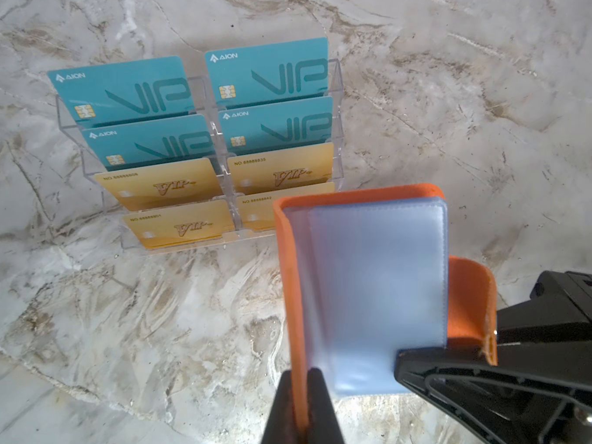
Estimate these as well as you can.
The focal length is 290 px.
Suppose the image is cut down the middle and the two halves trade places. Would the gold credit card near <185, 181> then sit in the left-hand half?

no

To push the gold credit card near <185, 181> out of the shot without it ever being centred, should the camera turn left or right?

right

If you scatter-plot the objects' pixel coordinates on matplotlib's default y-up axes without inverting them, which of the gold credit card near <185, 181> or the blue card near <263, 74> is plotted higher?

the gold credit card

